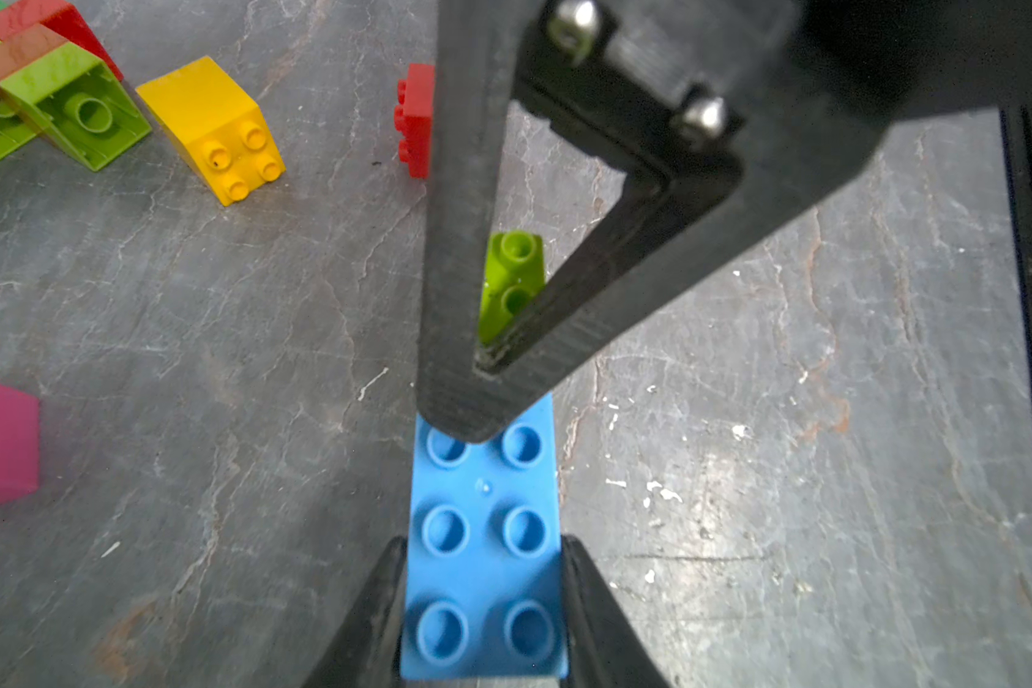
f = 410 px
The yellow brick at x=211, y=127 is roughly 34 mm across.
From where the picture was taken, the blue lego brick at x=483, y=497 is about 87 mm away.
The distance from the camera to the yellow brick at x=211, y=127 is 159 mm.
